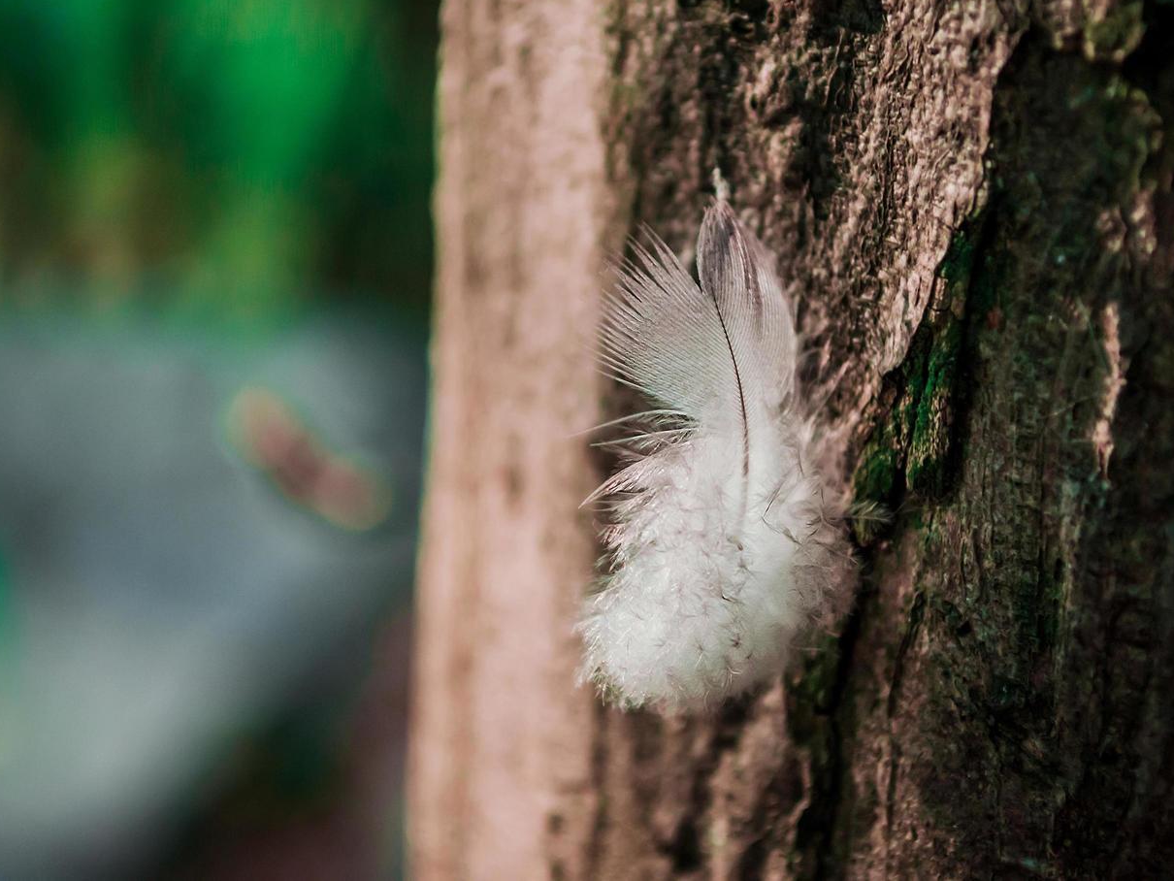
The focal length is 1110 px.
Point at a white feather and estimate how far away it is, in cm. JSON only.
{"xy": [708, 482], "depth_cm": 12.6}
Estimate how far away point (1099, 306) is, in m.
0.10
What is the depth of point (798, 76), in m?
0.12
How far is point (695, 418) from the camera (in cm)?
12.8
